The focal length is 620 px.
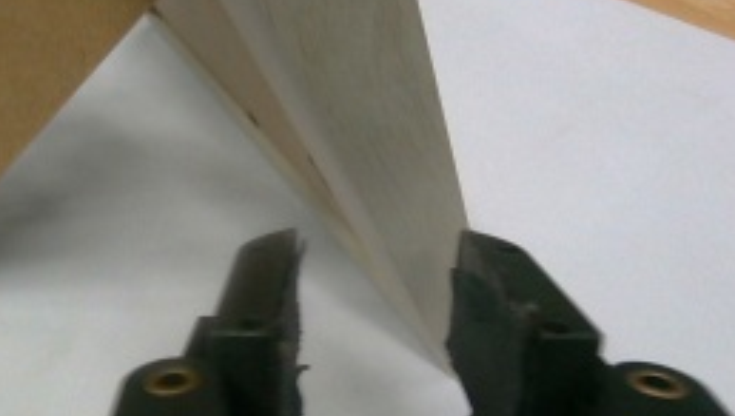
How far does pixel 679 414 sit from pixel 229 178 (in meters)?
0.215

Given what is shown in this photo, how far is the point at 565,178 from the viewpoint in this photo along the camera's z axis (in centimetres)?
27.1

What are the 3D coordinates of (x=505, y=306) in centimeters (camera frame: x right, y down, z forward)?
(1.8, 1.3, 8.2)

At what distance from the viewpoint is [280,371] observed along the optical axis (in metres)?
0.074

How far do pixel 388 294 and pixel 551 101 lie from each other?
0.146 meters

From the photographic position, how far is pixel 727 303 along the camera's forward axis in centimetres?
23.1

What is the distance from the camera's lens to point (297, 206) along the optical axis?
0.818ft

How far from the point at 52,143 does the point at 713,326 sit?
272 mm

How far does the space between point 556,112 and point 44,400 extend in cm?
24.7

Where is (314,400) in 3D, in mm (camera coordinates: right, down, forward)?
(-17, 61, 192)

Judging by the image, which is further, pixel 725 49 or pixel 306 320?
pixel 725 49

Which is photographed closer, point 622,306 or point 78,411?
point 78,411

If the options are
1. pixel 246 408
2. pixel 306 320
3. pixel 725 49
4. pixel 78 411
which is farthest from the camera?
pixel 725 49

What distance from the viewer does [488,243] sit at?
0.099 metres

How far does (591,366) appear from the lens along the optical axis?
2.95 inches

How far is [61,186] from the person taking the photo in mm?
248

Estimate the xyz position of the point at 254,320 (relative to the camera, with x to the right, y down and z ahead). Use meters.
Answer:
(-0.014, 0.014, 0.075)

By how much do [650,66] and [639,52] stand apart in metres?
0.013

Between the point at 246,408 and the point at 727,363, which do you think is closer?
the point at 246,408

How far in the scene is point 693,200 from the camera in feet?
0.876

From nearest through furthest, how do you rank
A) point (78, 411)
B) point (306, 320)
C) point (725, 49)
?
point (78, 411) < point (306, 320) < point (725, 49)

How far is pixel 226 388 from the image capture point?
0.072 metres

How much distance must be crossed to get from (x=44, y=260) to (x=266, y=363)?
0.184m
